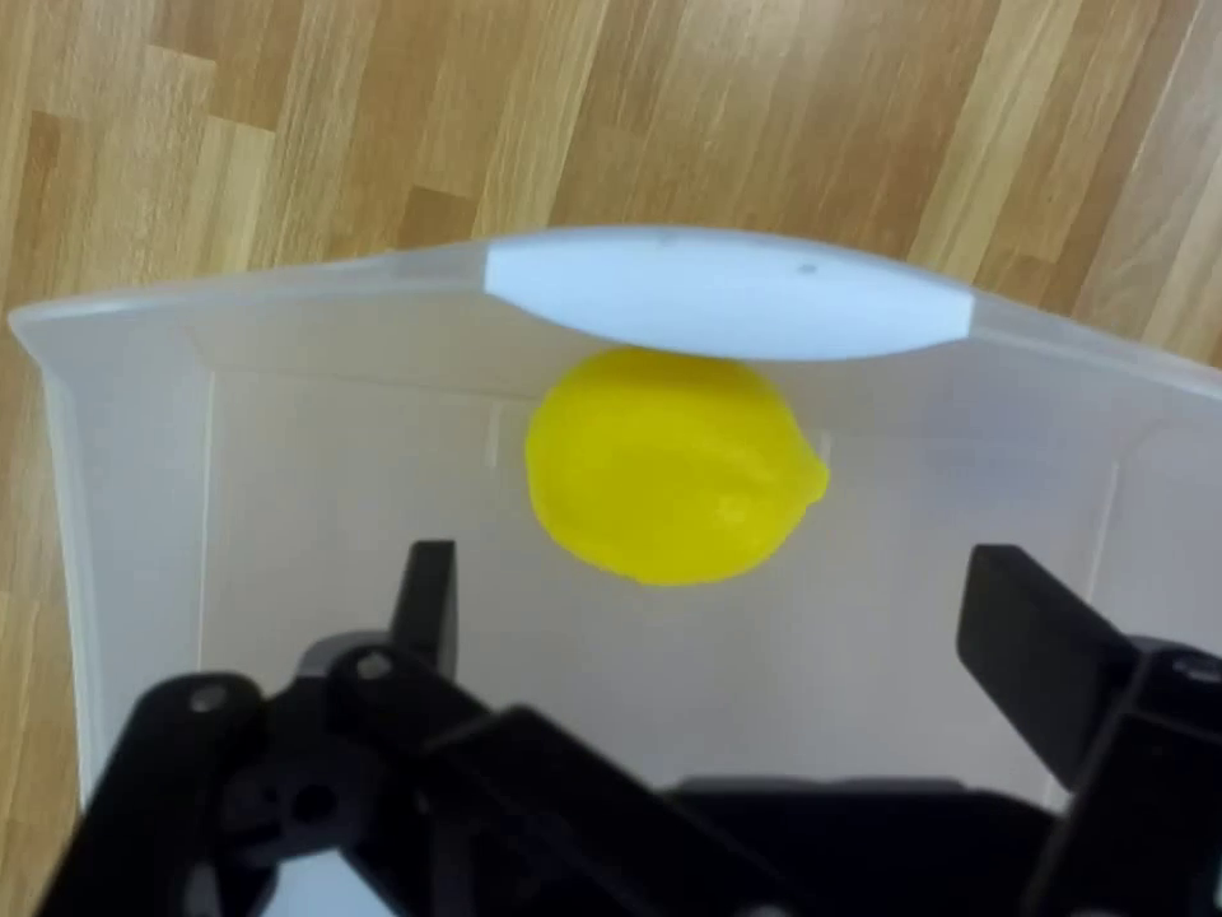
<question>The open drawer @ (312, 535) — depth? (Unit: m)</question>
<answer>0.239 m</answer>
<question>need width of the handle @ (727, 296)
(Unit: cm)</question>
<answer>2.0 cm</answer>
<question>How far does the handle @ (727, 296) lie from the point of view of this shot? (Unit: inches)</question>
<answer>6.0 in</answer>
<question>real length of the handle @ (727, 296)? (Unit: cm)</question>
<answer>8.1 cm</answer>
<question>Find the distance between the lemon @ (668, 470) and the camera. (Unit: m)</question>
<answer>0.200 m</answer>
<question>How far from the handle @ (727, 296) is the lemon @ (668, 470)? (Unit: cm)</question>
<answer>5.6 cm</answer>
